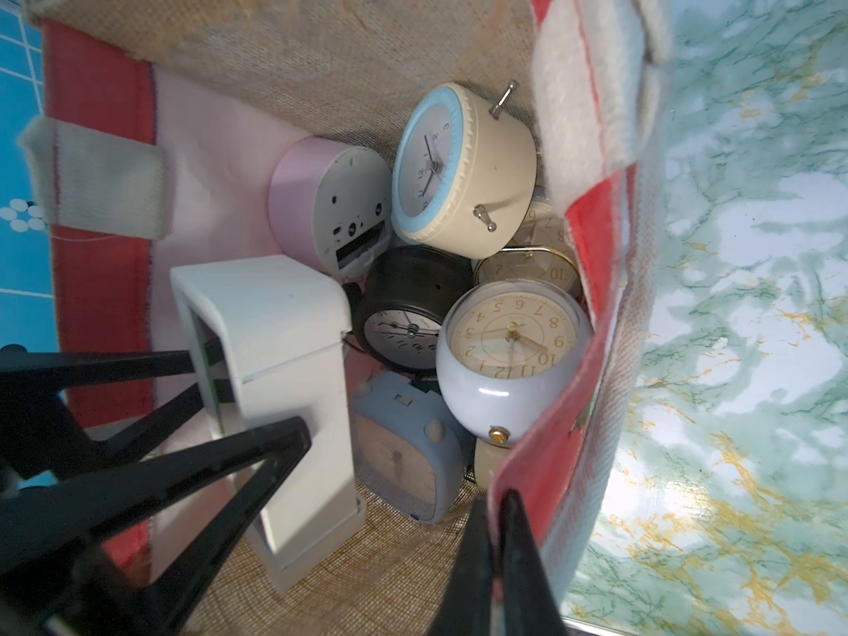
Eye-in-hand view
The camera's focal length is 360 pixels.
(1) The white digital alarm clock @ (x=279, y=330) within 200mm of the fingers' ends?
Solution: Yep.
(2) Tell me the sideways distance I'd have to cover to line up with the pink round clock @ (x=328, y=203).
Solution: Close to 91mm left.
(3) Distance the end effector must still advance to draw even with the cream dial @ (x=504, y=353)?
Solution: Roughly 95mm ahead of the tips.
(4) The black round clock @ (x=405, y=314) left of the gripper?
Solution: Yep.
(5) In 3D, how far are the fingertips from the pale blue bezel @ (x=448, y=170)?
Solution: About 147mm.
(6) My fingers vs the cream dial @ (x=504, y=353): how far apart, left to right?
Solution: Estimate: 14mm right.
(7) How far does the hand have to reach forward to get level with the pink round clock @ (x=328, y=203)?
Solution: That'd be 158mm.
(8) Looking through the wrist camera, do I go up or down to face the pink round clock @ (x=328, y=203) head-on?
Solution: Up, as the camera sees it.
